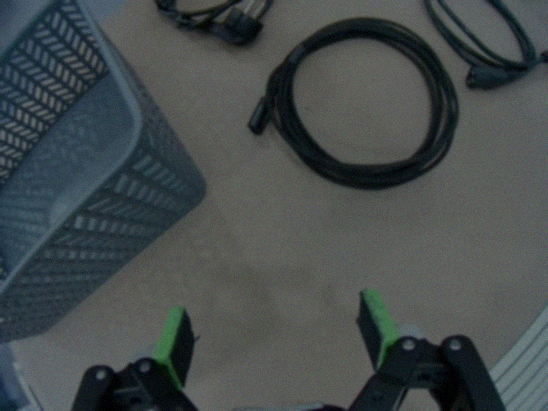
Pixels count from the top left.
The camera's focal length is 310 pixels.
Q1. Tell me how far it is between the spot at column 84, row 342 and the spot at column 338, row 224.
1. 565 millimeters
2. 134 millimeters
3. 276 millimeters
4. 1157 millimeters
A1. 3. 276 millimeters

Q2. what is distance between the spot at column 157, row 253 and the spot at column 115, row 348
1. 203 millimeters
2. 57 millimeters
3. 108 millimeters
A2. 3. 108 millimeters

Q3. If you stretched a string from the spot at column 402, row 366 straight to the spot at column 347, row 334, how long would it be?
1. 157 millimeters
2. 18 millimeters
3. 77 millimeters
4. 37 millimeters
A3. 1. 157 millimeters

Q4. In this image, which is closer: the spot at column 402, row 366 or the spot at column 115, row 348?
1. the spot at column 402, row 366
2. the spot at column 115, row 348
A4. 1. the spot at column 402, row 366

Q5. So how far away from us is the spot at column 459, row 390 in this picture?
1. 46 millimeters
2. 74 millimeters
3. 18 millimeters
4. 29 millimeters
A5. 2. 74 millimeters

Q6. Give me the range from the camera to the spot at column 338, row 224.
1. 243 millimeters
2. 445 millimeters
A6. 1. 243 millimeters

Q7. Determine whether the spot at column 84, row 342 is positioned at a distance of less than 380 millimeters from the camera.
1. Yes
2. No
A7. 1. Yes

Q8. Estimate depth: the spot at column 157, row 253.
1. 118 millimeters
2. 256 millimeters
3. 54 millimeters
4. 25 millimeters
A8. 2. 256 millimeters

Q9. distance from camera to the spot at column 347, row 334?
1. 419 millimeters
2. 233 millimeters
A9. 2. 233 millimeters

